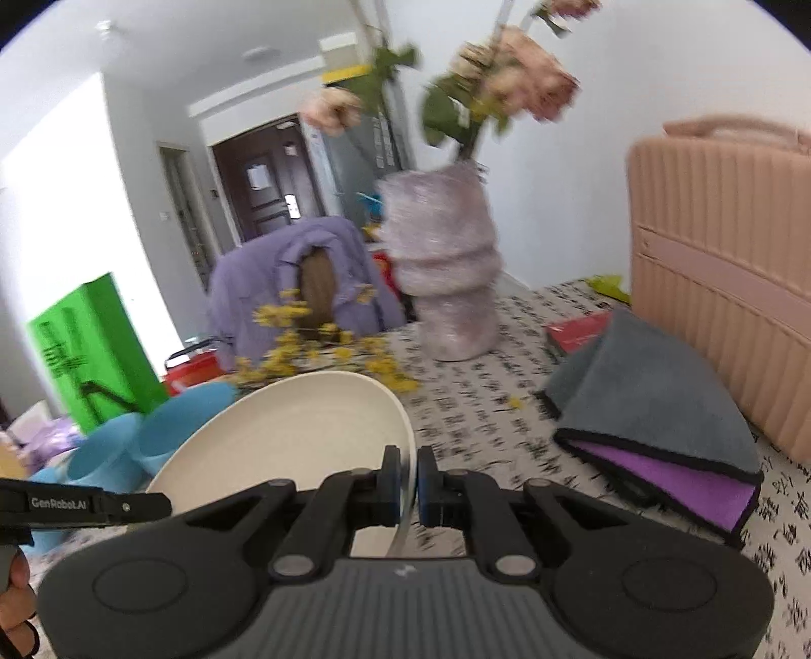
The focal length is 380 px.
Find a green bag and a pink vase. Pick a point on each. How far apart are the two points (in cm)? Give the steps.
Green bag: pixel (85, 339), depth ≈ 40.3 cm
Pink vase: pixel (437, 232), depth ≈ 39.1 cm
Offset in the image plane ≈ 51.6 cm
Depth offset = 40.3 - 39.1 = 1.2 cm
Distance = √(offset in the image plane² + depth offset²) = √(51.6² + 1.2²) = 51.6 cm
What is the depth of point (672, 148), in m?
0.230
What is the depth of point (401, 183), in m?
0.376
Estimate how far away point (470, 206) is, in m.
0.386
